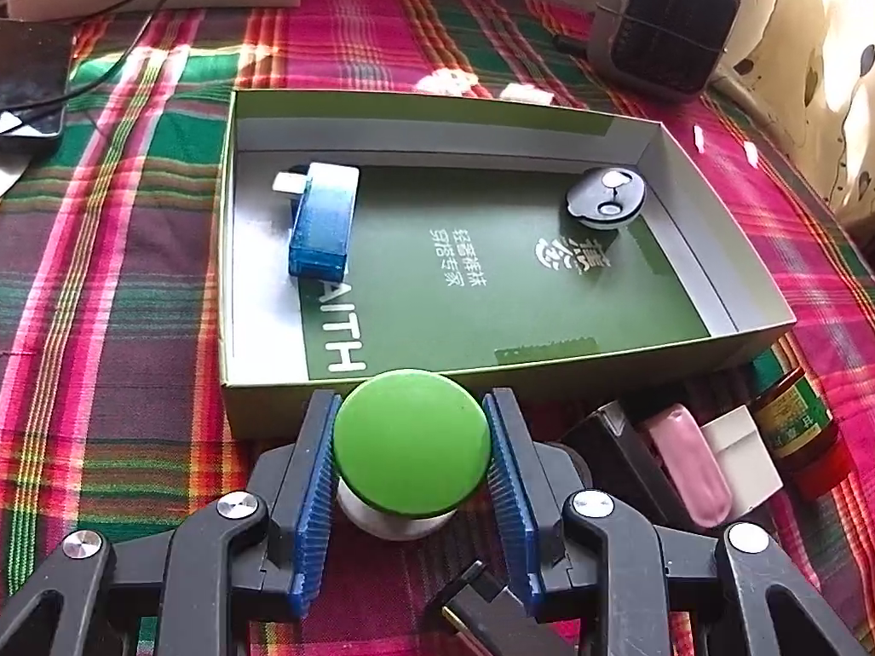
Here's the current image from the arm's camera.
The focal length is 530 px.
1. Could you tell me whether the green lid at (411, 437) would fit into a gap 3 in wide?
yes
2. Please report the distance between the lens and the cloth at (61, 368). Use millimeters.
The cloth at (61, 368) sits about 154 mm away.
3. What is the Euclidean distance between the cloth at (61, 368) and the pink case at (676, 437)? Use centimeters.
It comes to 21.6 cm.
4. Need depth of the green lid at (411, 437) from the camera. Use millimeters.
102 mm or so.
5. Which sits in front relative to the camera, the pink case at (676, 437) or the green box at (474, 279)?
The pink case is closest.
